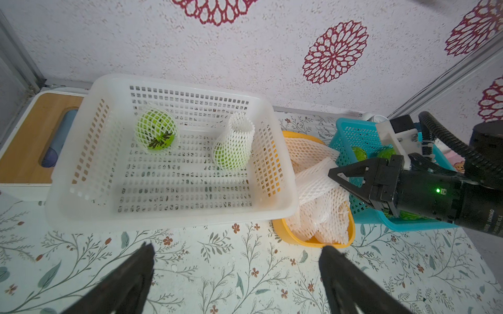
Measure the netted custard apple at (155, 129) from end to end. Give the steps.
Actual size ≈ 7.6 cm
Edge pixels: (142, 145), (169, 114)
Apparent size = sqrt((169 - 142)^2 + (145 - 114)^2) = 41 px
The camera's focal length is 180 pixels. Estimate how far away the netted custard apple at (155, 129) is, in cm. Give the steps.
Depth = focal length * actual size / apparent size = 180 * 7.6 / 41 = 33.4 cm
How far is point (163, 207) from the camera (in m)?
0.330
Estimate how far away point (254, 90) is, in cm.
54.4
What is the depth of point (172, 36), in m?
0.395
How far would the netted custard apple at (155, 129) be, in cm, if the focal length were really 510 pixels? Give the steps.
Depth = focal length * actual size / apparent size = 510 * 7.6 / 41 = 94.5 cm
